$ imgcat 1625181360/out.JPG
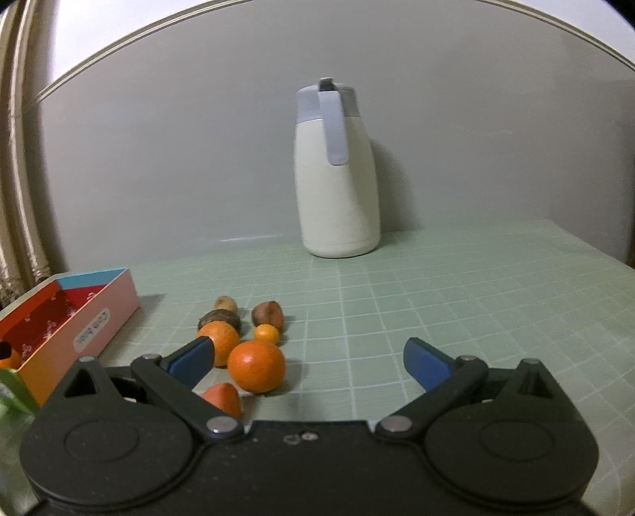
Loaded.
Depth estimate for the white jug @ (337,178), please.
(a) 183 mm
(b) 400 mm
b
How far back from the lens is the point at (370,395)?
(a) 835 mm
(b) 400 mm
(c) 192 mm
c
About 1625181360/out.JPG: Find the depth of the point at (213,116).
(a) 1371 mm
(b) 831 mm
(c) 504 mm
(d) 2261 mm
c
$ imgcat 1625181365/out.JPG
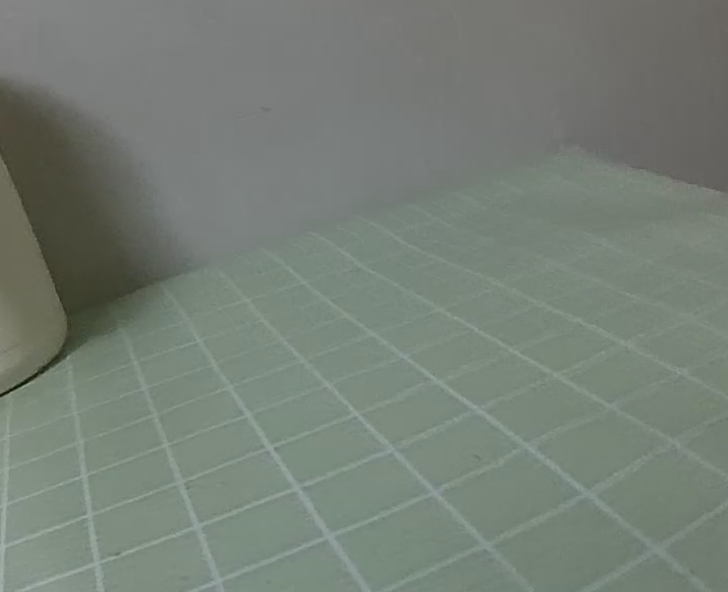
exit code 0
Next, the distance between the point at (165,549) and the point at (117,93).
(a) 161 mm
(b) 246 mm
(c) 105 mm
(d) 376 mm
d
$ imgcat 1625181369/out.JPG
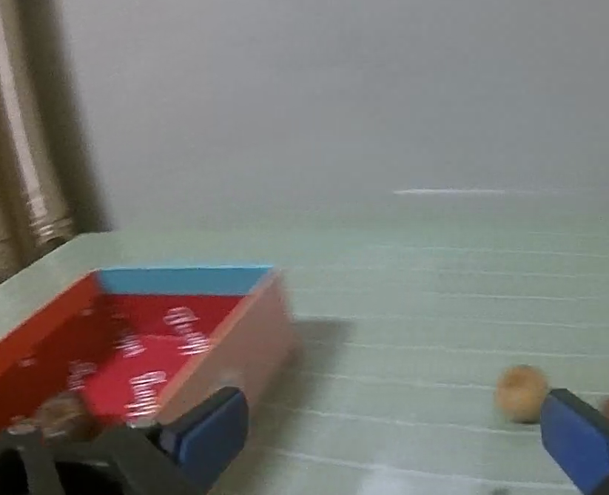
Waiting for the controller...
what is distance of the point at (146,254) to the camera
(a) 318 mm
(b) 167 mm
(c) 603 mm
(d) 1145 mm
c
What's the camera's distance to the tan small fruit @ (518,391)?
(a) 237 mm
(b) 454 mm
a
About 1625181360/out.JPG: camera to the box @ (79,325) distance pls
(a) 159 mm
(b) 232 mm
b
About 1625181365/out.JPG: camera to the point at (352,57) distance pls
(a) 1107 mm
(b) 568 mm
b
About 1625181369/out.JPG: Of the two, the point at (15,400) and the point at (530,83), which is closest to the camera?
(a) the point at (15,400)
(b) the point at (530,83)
a
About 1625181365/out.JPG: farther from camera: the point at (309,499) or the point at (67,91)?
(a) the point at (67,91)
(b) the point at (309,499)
a
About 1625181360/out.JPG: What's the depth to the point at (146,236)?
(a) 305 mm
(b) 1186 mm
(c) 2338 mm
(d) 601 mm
d
